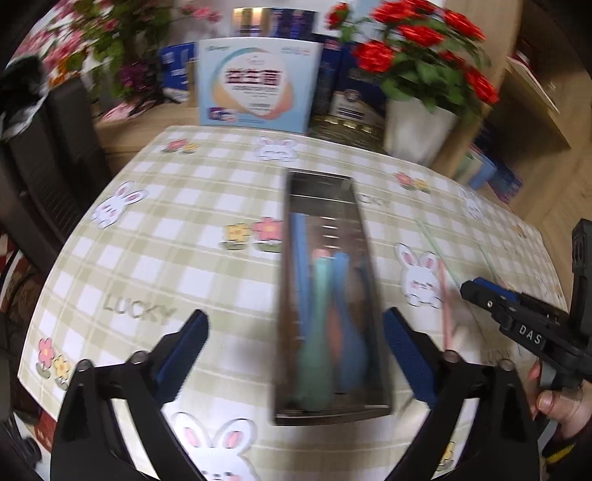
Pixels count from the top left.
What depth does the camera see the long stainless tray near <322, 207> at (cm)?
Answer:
Approximately 31.4 centimetres.
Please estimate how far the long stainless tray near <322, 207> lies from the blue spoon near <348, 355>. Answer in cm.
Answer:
Approximately 20.1 centimetres.
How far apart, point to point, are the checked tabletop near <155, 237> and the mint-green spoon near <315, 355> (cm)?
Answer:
Approximately 22.7 centimetres.
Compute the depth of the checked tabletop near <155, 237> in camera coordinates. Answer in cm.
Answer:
Approximately 24.6 centimetres.
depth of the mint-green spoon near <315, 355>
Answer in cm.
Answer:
Approximately 17.9 centimetres.
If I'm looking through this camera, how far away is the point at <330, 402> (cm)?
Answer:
Approximately 15.8 centimetres.
